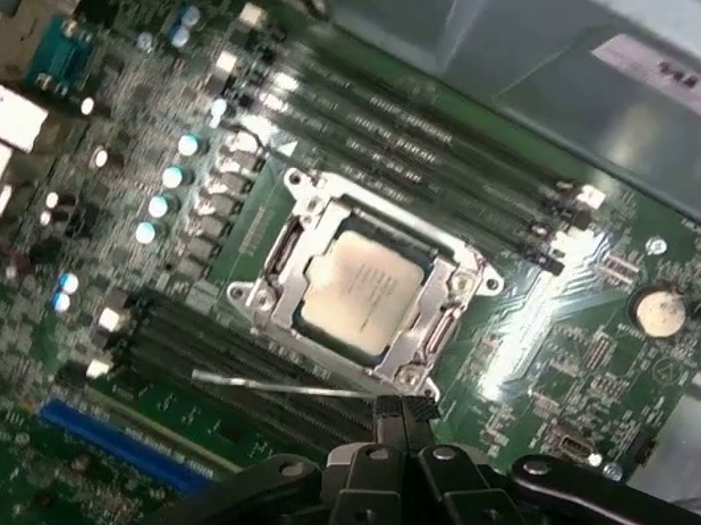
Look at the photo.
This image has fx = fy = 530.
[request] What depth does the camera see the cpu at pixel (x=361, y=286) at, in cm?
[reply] Looks like 22cm.
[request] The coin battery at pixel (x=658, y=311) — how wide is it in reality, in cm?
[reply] 2cm, roughly.
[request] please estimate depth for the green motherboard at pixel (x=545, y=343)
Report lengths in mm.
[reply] 226mm or so.
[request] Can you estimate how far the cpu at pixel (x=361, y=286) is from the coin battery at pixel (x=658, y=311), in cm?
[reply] roughly 12cm
